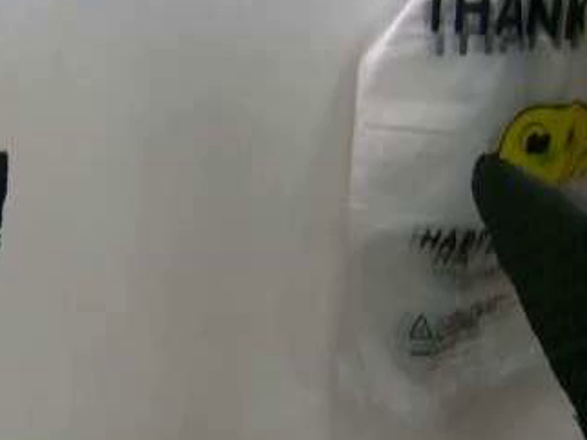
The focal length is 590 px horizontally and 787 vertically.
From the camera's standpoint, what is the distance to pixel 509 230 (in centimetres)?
11.9

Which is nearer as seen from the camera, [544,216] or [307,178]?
[544,216]

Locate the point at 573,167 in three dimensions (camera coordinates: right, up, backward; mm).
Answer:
(216, 33, -510)

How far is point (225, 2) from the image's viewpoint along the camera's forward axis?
0.474 metres

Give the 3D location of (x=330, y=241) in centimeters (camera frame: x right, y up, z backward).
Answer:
(3.1, -1.4, -53.8)

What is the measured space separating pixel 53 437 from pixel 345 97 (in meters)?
0.378

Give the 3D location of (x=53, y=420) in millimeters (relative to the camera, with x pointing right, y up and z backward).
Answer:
(-240, -151, -572)

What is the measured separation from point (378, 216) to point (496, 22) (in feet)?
0.452

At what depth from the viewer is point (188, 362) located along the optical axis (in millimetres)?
570

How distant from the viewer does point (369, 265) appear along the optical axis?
0.497 m

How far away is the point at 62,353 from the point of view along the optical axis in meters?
0.559

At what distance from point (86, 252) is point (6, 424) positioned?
0.175 metres

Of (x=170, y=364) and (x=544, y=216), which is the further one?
(x=170, y=364)

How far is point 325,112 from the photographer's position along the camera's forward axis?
0.508 metres

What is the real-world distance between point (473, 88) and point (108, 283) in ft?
1.103

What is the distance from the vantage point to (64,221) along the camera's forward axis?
0.519m

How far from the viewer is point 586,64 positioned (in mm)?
491

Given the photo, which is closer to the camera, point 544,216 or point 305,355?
point 544,216

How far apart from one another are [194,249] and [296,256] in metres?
0.092

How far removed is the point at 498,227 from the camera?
12.2 centimetres

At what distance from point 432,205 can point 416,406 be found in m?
0.138
